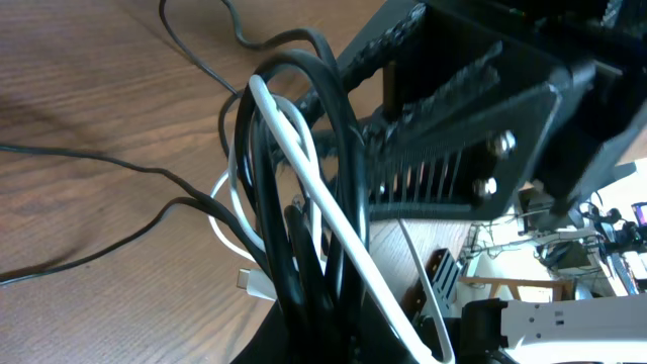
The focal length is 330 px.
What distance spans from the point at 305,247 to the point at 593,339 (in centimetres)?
39.6

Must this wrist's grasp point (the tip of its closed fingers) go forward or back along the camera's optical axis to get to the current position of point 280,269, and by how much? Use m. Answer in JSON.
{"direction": "back", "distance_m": 0.017}

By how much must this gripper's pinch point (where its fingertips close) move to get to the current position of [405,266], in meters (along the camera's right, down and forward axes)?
(0.142, 0.114, 0.482)

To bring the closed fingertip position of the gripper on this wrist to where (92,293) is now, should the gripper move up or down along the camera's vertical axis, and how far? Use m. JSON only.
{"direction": "down", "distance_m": 0.058}

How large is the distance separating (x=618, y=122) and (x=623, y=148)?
12 millimetres

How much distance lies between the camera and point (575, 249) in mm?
2787

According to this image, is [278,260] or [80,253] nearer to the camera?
[278,260]

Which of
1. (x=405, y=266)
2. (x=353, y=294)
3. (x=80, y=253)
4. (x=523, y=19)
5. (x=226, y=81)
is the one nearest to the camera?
(x=353, y=294)

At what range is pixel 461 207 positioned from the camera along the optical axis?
0.12m

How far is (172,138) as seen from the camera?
35.1 cm

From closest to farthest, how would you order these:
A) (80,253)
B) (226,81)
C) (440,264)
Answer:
1. (80,253)
2. (226,81)
3. (440,264)

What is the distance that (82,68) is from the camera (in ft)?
1.01

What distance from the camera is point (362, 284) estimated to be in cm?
7.6

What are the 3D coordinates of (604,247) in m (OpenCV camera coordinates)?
(1.685, 0.393, 1.967)

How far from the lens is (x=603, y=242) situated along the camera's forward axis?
1981 millimetres

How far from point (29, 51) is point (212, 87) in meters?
0.17

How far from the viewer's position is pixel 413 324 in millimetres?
511

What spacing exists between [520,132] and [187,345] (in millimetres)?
326

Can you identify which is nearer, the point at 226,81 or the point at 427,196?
the point at 427,196

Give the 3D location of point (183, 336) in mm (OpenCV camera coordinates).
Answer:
(-133, 144, 305)

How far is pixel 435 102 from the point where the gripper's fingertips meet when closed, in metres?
0.07

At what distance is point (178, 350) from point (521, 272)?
3.34 metres

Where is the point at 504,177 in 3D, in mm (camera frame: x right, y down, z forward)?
(61, -2, 111)

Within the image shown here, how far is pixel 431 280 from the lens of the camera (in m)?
0.59

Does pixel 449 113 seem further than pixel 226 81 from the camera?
No

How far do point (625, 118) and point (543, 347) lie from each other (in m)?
0.37

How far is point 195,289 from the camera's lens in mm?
325
